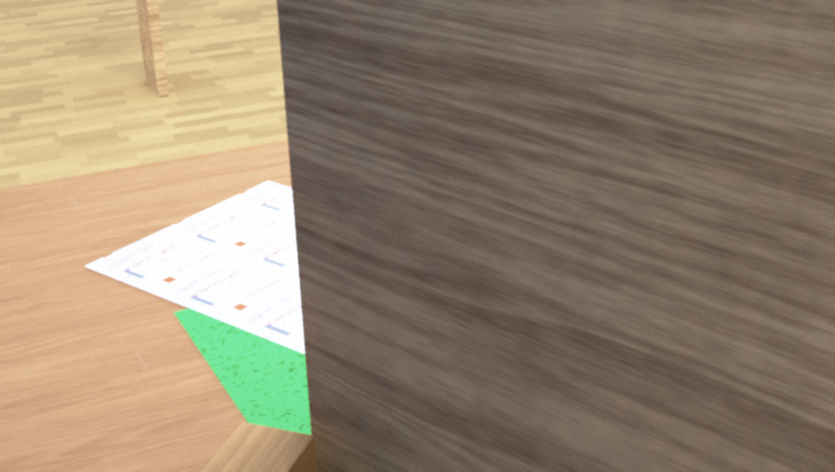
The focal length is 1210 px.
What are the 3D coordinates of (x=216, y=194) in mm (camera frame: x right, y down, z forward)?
(-182, -38, 1093)

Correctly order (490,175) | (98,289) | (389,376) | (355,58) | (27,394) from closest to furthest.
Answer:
1. (490,175)
2. (355,58)
3. (389,376)
4. (27,394)
5. (98,289)

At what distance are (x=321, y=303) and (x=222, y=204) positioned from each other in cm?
45.0

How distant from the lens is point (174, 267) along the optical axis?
3.145ft

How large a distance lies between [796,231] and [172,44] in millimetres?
3904

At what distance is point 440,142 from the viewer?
53.7 centimetres

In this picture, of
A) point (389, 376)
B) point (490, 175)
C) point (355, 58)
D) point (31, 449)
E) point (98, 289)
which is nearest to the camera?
point (490, 175)

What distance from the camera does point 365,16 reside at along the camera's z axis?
21.40 inches

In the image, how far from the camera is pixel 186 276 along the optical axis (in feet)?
3.098

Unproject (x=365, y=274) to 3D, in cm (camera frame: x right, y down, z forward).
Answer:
(-2.6, 1.9, 60.7)

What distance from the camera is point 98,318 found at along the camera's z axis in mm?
890

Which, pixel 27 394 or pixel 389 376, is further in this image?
pixel 27 394

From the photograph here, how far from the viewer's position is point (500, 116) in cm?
50.6

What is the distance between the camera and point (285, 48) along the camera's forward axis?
592 mm

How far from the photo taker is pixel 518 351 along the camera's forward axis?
1.794 ft

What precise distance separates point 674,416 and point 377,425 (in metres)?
0.197

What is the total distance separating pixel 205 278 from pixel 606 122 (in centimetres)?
53.4

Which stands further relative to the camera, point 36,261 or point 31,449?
point 36,261

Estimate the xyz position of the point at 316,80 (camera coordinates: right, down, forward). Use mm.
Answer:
(-49, -75, 583)

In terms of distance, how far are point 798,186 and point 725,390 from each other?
0.094 meters

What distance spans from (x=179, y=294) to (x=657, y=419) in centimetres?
50.2

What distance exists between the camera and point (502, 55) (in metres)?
0.494

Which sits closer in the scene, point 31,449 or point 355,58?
point 355,58
